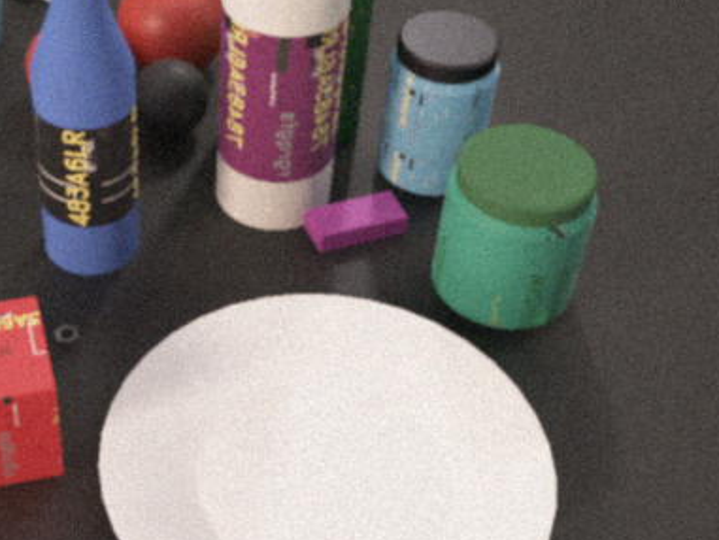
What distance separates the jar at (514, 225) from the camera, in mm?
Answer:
From the look of it, the jar at (514, 225) is 761 mm from the camera.
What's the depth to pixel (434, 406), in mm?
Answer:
The distance between the lens and pixel (434, 406) is 758 mm.
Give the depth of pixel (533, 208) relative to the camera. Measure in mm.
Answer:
The depth of pixel (533, 208) is 751 mm.
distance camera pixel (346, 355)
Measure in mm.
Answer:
The depth of pixel (346, 355) is 777 mm.
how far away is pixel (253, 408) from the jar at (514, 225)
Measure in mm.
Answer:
The distance of the jar at (514, 225) from pixel (253, 408) is about 179 mm.
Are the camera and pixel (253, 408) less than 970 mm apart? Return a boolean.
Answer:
True
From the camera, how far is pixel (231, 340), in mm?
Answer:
From the viewpoint of this photo, pixel (231, 340) is 767 mm away.
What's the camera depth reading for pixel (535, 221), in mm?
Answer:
Relative to the camera, pixel (535, 221) sits at a depth of 756 mm.
